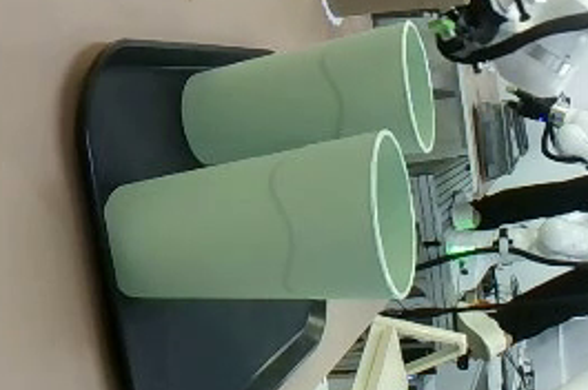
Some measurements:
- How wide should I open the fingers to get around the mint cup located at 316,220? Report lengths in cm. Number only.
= 6.9
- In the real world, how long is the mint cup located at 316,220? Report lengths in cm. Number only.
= 16.3
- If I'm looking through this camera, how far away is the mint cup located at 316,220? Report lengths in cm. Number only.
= 36.6
